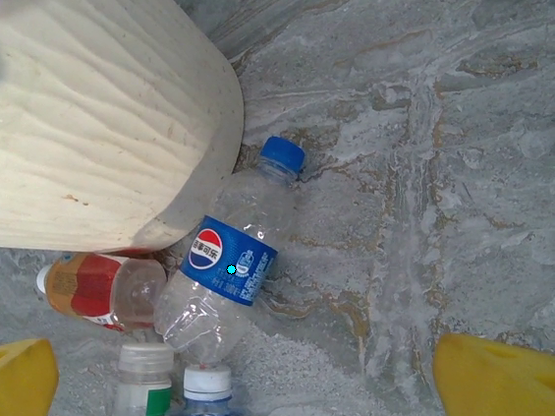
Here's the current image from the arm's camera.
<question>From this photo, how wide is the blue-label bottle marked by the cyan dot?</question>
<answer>Around 54 millimeters, I'd say.</answer>
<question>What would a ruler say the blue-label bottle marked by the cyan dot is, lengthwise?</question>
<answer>I make the blue-label bottle marked by the cyan dot about 152 millimeters.</answer>
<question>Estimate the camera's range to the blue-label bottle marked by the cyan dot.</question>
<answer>Roughly 240 millimeters.</answer>
